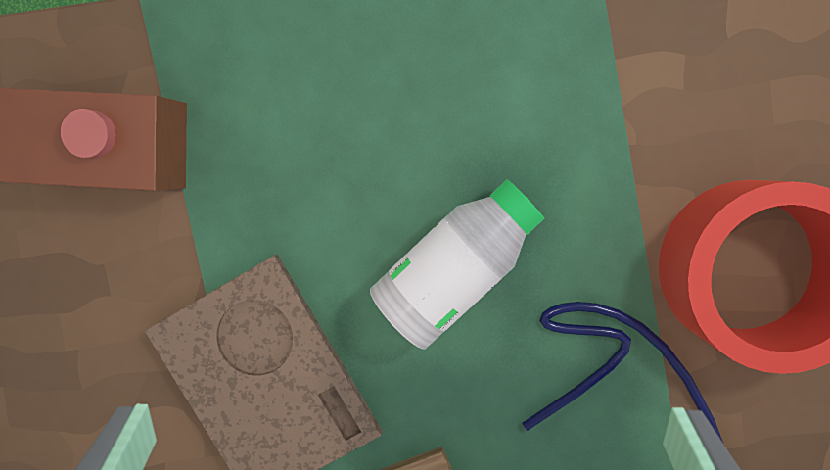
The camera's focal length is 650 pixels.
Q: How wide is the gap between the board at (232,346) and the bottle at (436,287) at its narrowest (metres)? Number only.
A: 0.044
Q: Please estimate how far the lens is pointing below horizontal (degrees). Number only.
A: 83
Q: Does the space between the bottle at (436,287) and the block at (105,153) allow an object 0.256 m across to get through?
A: no
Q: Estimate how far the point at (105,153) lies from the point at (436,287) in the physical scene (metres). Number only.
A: 0.191
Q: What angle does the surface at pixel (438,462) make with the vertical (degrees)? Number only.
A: 89
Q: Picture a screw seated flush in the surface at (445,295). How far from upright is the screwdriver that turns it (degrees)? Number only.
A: 15
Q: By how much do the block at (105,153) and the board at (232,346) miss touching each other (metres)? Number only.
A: 0.062
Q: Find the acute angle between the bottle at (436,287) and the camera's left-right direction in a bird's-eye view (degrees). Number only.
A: 44
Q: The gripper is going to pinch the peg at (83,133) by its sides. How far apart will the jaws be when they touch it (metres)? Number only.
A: 0.025
